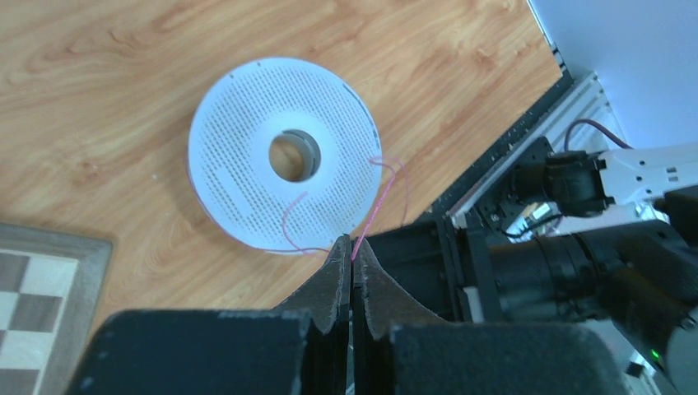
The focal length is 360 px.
- distance camera to the spot at (172, 232) (inches): 14.5
- estimated depth of the spot at (59, 72) (inches): 13.1
- range the spot at (172, 232) to the spot at (251, 363) (inches): 15.1
- the spot at (251, 363)-the spot at (149, 263) closer to camera: spot at (251, 363)
- distance from the spot at (59, 72) to the spot at (149, 263) (inches): 7.9
- distance camera to the spot at (348, 224) (inches): 15.1
- line length the spot at (165, 101) to the spot at (188, 259) (inches): 6.6
